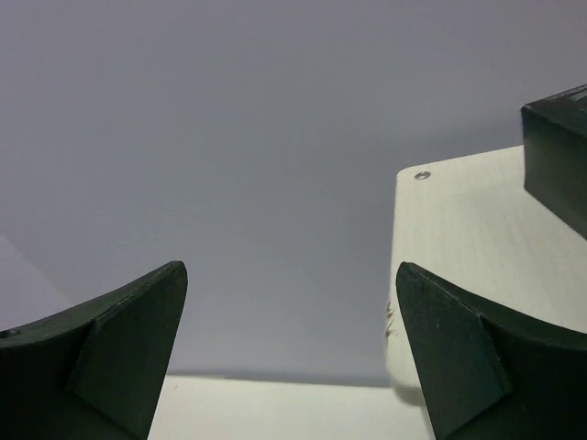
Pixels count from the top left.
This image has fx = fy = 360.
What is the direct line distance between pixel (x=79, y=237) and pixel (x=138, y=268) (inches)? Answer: approx 3.7 in
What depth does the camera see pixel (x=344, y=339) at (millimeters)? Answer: Somewhere near 486 mm.
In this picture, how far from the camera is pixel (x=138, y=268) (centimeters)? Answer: Depth: 52.2 cm.
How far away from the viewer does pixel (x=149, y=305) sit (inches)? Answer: Looks like 4.4 in.
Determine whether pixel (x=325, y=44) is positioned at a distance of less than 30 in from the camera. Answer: Yes.
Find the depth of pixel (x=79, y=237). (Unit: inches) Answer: The depth is 20.4 in.
